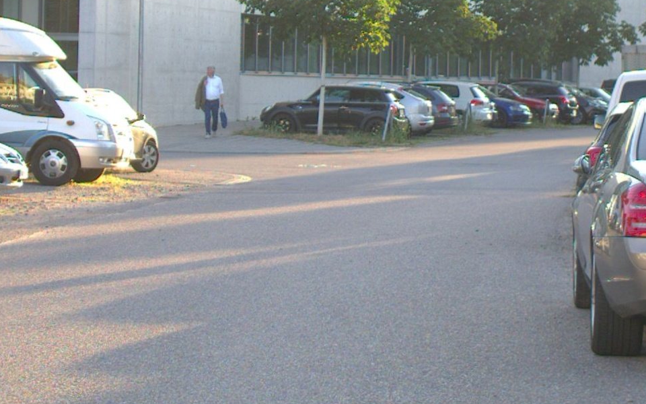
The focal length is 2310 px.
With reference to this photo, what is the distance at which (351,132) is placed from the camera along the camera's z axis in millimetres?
58755

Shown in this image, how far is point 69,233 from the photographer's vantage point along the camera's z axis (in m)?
25.0

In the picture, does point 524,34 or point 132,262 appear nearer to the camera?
point 132,262

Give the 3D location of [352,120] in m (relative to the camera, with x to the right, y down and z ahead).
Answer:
(0.76, -2.10, 59.62)

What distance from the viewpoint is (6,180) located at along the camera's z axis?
3080cm

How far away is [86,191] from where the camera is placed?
111ft

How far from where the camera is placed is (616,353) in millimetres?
13136

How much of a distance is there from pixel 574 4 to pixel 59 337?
2507 inches

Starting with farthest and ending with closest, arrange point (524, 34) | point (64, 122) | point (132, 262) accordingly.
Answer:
1. point (524, 34)
2. point (64, 122)
3. point (132, 262)

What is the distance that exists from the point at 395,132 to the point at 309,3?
13.0ft

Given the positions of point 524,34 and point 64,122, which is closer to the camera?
point 64,122

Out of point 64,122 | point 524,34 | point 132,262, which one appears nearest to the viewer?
point 132,262

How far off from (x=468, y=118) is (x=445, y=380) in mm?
52342

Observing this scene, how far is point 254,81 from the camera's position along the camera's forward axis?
224 ft

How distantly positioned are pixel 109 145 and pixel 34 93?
230 cm

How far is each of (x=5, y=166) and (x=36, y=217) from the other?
3.46 m

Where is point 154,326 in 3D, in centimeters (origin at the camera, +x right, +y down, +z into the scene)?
(-110, 81, 1509)

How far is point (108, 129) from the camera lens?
35554mm

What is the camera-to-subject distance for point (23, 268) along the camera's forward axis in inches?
781

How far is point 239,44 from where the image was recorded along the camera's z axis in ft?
219

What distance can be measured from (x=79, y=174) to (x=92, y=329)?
2084 centimetres

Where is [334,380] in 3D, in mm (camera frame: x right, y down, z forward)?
(57, 937, 12278)
